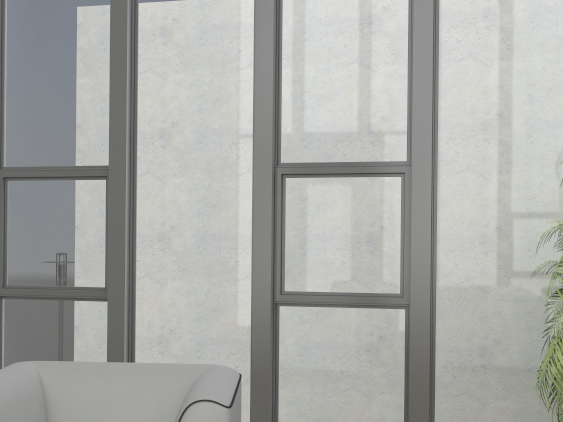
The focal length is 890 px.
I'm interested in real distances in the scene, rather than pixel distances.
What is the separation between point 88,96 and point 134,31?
500mm

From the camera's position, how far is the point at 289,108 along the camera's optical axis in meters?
5.37

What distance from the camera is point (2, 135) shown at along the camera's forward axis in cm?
569

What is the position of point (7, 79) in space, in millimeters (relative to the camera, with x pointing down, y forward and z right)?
(-856, 5698, -1781)

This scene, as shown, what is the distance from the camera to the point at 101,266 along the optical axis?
5533mm

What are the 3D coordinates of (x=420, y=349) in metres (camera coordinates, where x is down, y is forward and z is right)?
(0.79, 5.06, 0.78)

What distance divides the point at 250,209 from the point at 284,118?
58 centimetres

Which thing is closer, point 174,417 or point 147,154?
point 174,417

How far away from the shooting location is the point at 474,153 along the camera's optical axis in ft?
17.0

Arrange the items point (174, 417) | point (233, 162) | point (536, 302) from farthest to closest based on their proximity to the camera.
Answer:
point (233, 162) → point (536, 302) → point (174, 417)

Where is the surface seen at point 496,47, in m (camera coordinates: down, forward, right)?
(-0.92, 5.18, 1.21)

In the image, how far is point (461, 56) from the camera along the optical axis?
521 centimetres

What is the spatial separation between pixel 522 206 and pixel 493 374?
0.96 meters

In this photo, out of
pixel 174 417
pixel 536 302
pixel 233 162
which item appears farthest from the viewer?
pixel 233 162

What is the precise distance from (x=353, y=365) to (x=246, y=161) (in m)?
1.38

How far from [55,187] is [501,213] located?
2735 mm

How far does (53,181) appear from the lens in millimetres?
5615

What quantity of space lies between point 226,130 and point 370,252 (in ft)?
3.75

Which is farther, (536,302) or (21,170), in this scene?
(21,170)

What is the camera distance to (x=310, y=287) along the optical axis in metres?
5.30

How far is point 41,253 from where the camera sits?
561cm

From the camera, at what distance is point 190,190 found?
17.9 ft

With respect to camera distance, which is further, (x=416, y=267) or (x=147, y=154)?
(x=147, y=154)
